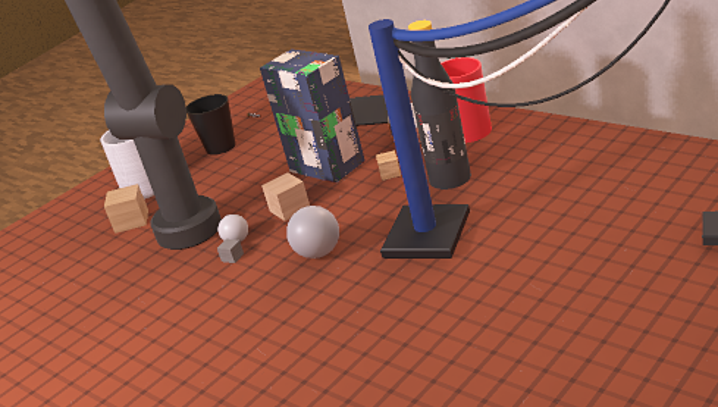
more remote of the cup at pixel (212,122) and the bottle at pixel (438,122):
cup
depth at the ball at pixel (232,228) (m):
1.3
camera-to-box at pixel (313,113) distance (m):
1.3
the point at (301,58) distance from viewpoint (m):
1.3
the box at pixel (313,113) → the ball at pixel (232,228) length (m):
0.2
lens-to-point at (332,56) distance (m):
1.3
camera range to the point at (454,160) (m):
1.3
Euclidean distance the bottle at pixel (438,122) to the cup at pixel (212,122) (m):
0.4
